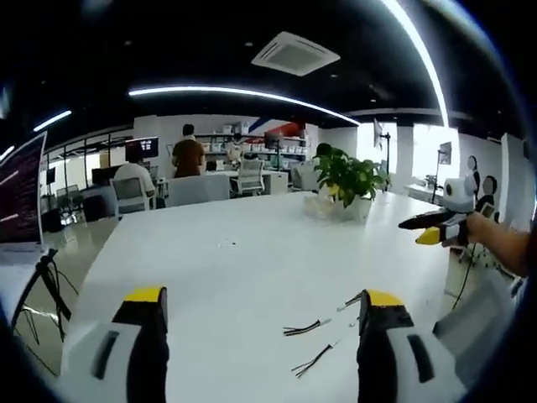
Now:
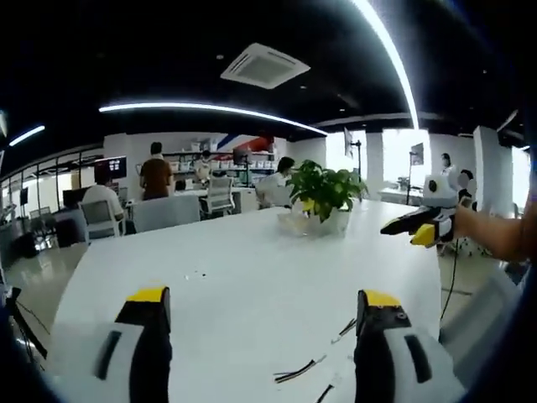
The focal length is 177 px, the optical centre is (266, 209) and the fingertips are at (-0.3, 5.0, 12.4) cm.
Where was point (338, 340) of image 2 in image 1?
[343, 309]
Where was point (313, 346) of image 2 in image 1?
[320, 310]
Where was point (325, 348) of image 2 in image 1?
[330, 314]
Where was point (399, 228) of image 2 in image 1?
[417, 225]
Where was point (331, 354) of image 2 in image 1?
[334, 319]
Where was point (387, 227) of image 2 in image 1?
[405, 222]
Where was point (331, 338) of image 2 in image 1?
[337, 307]
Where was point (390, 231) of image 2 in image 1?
[408, 226]
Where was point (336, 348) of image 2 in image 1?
[341, 315]
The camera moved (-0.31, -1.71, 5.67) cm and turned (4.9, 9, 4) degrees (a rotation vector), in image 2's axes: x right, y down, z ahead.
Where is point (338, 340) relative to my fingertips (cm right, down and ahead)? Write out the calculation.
Same point in image 1: (343, 309)
Lens distortion: too large to triangulate
Depth: about 23.0 cm
Right of the camera: about 12.8 cm
Down from the camera: about 23.1 cm
Offset = (right, down, depth) - fingertips = (12.8, 23.1, 23.0) - (-0.3, 5.0, 12.4) = (13.1, 18.1, 10.6) cm
Would closing now pinch that exact spot? no
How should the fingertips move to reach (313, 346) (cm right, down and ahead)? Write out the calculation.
Same point in image 1: (320, 310)
Lens distortion: too large to triangulate
Depth: about 22.8 cm
Right of the camera: about 8.1 cm
Down from the camera: about 23.3 cm
Offset = (right, down, depth) - fingertips = (8.1, 23.3, 22.8) - (-0.3, 5.0, 12.4) = (8.4, 18.3, 10.4) cm
Would closing now pinch that exact spot? no
